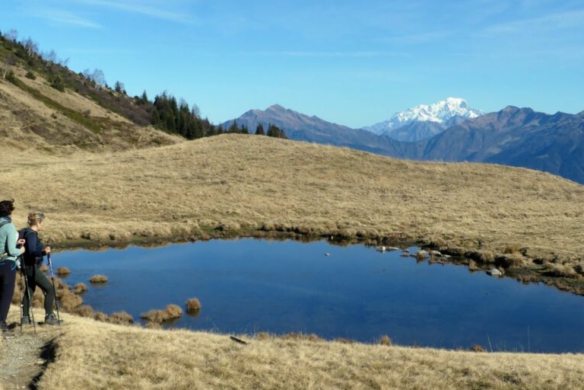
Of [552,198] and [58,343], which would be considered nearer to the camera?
[58,343]

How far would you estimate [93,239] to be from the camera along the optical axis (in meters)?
42.4

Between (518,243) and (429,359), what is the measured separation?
3176 centimetres

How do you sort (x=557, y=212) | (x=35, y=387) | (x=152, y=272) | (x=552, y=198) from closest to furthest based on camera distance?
(x=35, y=387)
(x=152, y=272)
(x=557, y=212)
(x=552, y=198)

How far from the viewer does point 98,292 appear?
2873 centimetres

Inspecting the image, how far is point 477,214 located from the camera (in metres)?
56.9

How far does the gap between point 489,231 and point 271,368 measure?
130 feet

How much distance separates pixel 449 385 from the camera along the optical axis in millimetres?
12214

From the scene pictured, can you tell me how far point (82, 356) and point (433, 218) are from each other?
1837 inches

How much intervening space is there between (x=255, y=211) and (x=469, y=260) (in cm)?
2417

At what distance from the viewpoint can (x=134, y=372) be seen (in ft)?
40.0

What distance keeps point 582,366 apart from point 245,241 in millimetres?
34298

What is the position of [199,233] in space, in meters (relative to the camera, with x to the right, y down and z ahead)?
(-8.43, 3.51, 47.33)

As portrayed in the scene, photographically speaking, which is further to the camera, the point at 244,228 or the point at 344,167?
the point at 344,167

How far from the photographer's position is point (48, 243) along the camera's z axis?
1559 inches

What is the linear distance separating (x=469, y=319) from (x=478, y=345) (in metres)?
4.38

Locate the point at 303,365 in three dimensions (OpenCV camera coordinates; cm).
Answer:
(28, 437, 1329)

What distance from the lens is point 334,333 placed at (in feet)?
77.8

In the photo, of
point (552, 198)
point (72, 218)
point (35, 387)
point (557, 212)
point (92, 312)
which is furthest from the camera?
point (552, 198)

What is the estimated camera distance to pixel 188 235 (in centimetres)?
4652

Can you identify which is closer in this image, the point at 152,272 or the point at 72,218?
the point at 152,272

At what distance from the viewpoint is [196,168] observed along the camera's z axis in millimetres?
75094

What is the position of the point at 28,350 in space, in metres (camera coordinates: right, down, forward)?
(-6.77, 3.98, 13.31)
